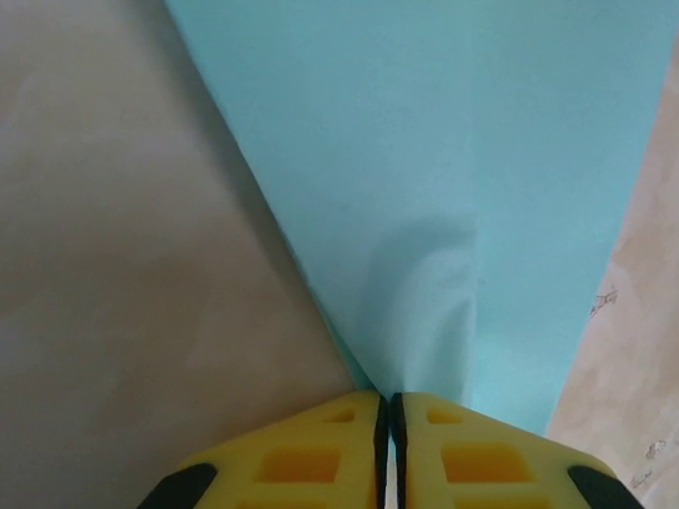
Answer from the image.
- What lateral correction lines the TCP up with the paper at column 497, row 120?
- 20 mm right
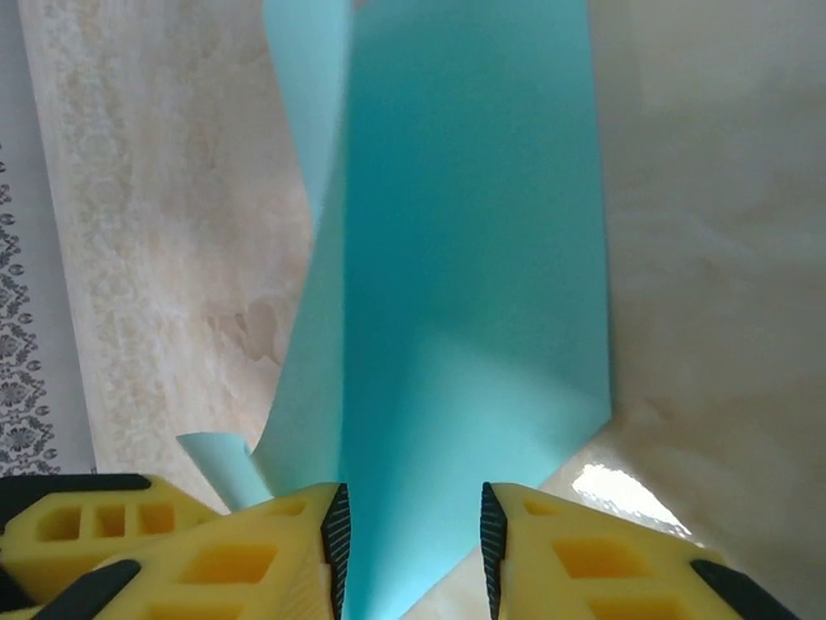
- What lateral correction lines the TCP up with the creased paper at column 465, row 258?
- 12 mm right
